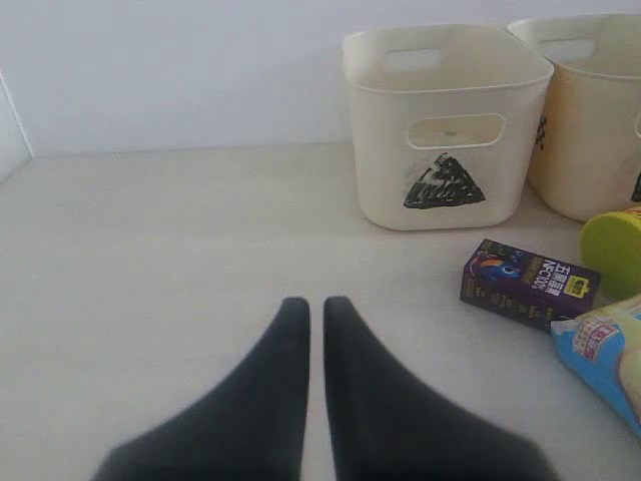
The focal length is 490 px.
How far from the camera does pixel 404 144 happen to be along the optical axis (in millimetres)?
425

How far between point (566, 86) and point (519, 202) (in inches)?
4.54

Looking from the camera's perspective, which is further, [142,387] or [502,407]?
[142,387]

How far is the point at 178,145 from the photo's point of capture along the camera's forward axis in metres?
0.716

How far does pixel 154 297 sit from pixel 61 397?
108 millimetres

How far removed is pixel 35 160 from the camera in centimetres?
71.7

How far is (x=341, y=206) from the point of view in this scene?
54.2cm

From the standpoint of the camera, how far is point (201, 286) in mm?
443

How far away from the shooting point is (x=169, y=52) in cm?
64.3

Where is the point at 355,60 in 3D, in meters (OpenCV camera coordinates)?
(0.043, -0.184, 0.579)

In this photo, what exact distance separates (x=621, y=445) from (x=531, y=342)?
3.34 inches

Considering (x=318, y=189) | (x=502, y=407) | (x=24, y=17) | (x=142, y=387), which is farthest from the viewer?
(x=24, y=17)

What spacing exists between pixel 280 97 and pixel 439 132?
23.0 centimetres

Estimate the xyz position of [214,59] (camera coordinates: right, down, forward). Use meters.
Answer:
(-0.135, -0.207, 0.645)

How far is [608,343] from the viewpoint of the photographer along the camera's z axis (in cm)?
29.2

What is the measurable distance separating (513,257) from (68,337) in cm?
35.9

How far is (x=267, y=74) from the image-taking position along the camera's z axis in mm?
653

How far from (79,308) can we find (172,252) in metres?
0.098

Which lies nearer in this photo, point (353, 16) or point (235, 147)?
point (353, 16)

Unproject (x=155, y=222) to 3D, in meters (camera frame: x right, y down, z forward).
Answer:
(-0.178, 0.005, 0.543)

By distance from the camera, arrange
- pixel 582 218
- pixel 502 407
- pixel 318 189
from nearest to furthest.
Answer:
pixel 502 407, pixel 582 218, pixel 318 189

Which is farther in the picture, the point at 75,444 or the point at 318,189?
the point at 318,189

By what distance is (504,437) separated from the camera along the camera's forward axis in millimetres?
59
